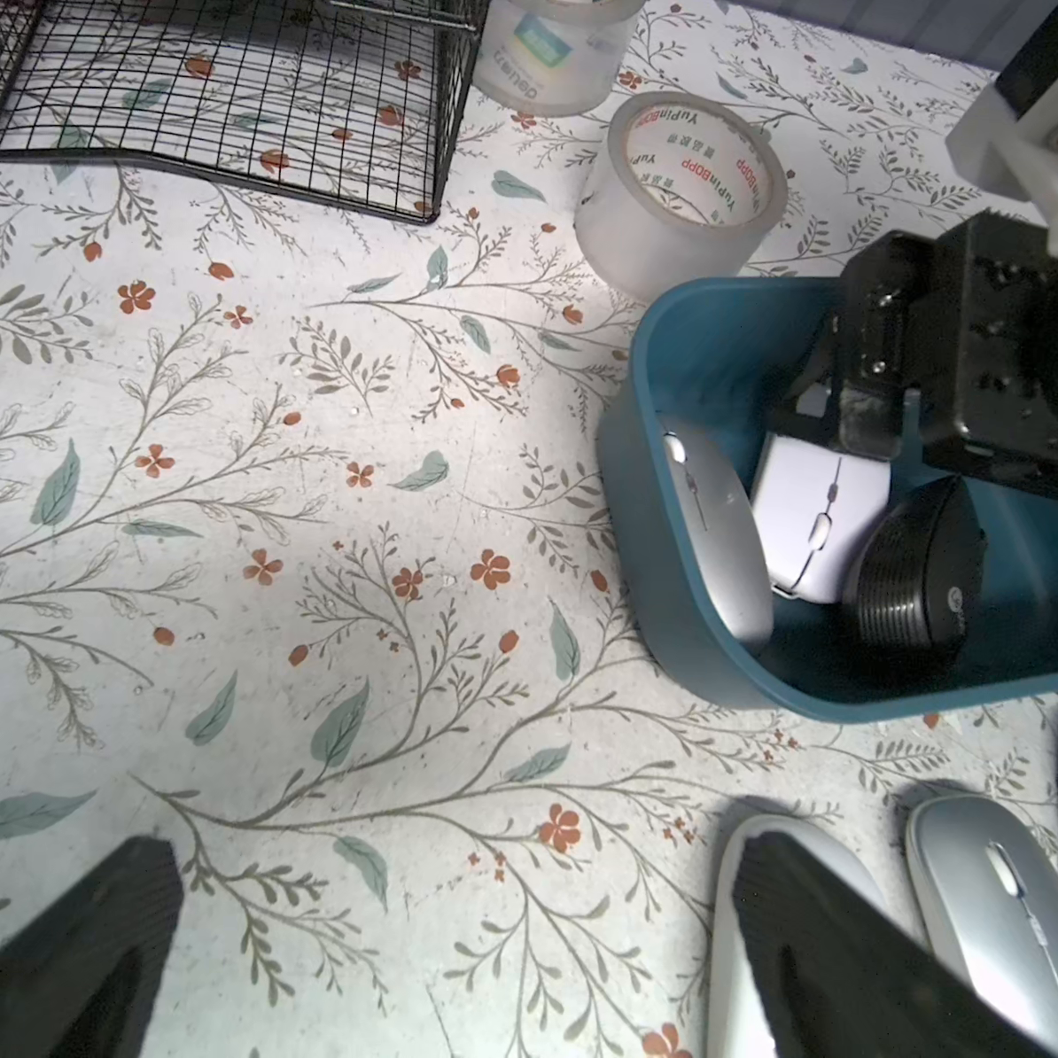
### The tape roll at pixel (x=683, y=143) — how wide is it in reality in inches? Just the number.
3.5

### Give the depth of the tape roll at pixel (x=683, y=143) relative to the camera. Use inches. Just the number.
12.9

